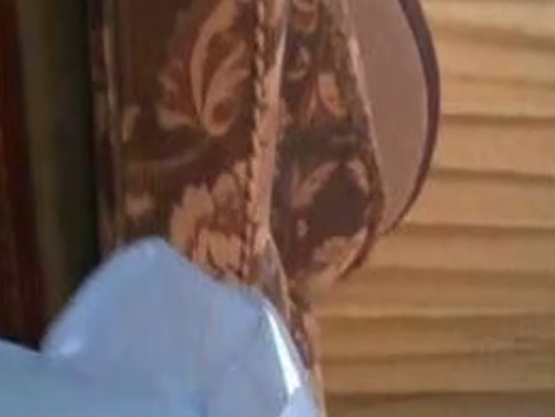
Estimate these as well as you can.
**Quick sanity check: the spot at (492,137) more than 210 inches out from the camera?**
No

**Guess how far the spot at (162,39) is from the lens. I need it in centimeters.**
71.7 centimeters.

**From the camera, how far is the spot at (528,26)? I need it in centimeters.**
250.7 centimeters or so.

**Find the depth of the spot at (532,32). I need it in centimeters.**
Looks like 252.0 centimeters.

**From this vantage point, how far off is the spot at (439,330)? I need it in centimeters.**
Close to 310.8 centimeters.

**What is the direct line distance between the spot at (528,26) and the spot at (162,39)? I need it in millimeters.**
Around 2067 millimeters.

